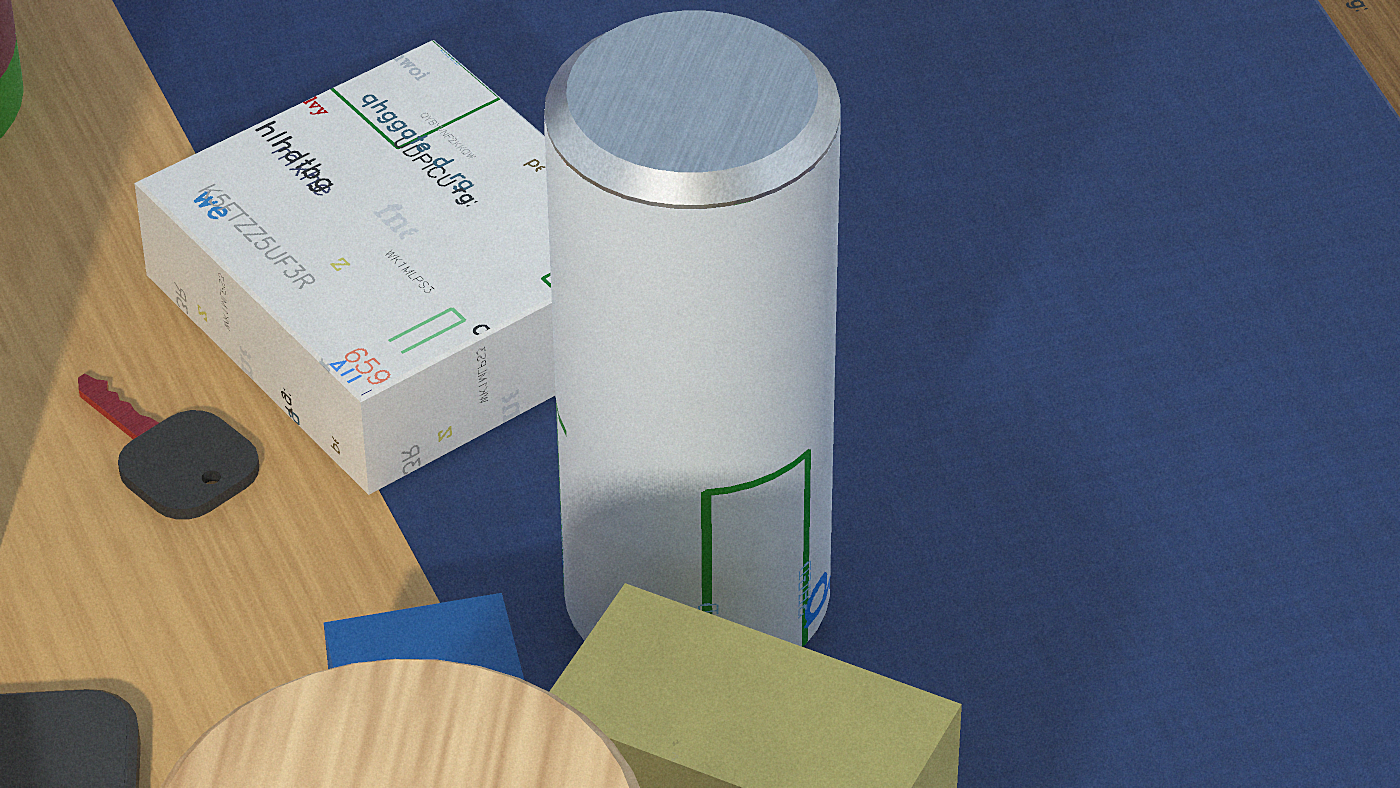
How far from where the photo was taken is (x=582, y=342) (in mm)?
767

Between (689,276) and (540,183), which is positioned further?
(540,183)

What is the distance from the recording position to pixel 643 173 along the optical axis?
732 millimetres

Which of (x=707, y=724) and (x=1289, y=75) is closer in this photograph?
(x=707, y=724)

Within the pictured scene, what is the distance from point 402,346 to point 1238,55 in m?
0.225

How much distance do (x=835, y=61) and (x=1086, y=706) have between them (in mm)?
203

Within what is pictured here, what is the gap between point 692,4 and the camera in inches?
38.48

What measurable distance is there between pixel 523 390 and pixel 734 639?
0.120m

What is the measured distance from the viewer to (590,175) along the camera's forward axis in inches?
28.97

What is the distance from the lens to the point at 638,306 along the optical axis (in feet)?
2.460

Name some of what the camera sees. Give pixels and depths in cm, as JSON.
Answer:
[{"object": "key", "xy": [176, 455], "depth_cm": 86.6}, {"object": "box", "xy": [371, 261], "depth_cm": 87.1}]

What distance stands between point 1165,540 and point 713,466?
0.121 metres

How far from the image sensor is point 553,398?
0.883 metres

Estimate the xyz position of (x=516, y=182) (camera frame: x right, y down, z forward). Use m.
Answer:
(-0.039, -0.045, 0.889)

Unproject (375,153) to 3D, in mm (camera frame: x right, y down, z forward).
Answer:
(-69, -51, 896)

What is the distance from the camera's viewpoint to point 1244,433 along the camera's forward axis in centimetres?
87.4

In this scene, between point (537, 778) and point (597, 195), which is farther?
point (597, 195)

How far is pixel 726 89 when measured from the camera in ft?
2.450
